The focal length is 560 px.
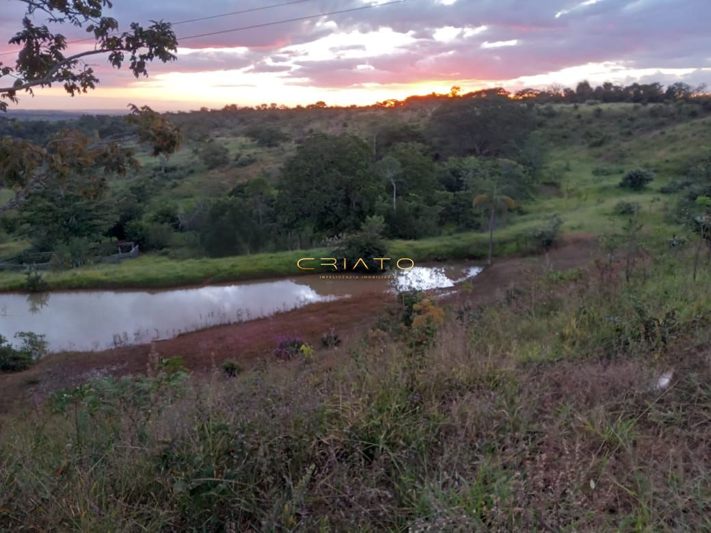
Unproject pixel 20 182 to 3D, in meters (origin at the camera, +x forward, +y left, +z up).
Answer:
(5.00, 3.01, 0.75)

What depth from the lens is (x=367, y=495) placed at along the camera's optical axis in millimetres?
2078

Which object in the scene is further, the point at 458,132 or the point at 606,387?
the point at 458,132

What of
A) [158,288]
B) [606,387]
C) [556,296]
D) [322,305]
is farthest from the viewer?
[158,288]

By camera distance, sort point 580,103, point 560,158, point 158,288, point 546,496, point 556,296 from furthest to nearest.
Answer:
point 580,103 → point 560,158 → point 158,288 → point 556,296 → point 546,496

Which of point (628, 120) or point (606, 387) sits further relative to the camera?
point (628, 120)

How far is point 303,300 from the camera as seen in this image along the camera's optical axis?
53.2ft

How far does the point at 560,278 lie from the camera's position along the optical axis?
9.13 meters

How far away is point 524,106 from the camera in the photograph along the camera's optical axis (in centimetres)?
3756

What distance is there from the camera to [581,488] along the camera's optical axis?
6.93ft

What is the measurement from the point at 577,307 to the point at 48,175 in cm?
529

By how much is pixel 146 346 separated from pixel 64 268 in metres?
9.09

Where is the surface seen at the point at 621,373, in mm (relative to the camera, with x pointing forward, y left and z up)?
(2906, -1385, -558)

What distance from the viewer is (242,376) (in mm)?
4809

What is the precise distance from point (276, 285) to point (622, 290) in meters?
13.5

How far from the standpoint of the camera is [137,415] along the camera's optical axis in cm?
271

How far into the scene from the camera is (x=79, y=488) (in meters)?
2.09

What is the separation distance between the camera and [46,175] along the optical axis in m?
5.68

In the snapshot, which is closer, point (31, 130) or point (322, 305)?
point (322, 305)

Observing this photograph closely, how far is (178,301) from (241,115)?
56.5 metres

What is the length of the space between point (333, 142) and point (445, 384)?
20237 millimetres

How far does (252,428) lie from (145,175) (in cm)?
3425

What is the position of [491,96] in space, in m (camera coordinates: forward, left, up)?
(34.28, -8.39, 10.49)
